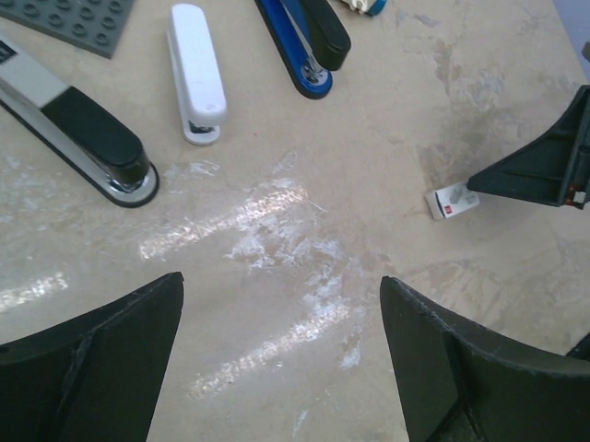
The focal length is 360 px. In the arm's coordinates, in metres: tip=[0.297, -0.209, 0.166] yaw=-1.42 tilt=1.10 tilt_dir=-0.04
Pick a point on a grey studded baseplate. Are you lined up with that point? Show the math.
Grey studded baseplate: pixel (90, 25)
Going straight down, the gripper lands at: (220, 294)
Gap right in the image ≈ -0.114 m
Gap up in the image ≈ 0.204 m
Image right, in the arm's axes = (cos(yaw), sin(yaw)) = (cos(-1.42), sin(-1.42)) = (0.150, -0.989)
Image up, in the arm's axes = (-sin(yaw), cos(yaw)) = (0.989, 0.150)
Move = gap right × image right + gap up × image up = -0.114 × (0.150, -0.989) + 0.204 × (0.989, 0.150) = (0.185, 0.143) m
New position = tip + move = (0.297, -0.209) + (0.185, 0.143) = (0.482, -0.066) m
Length of the move = √(0.185² + 0.143²) = 0.234 m
Lined up (within 0.02 m)? 0.234 ≥ 0.02, so no
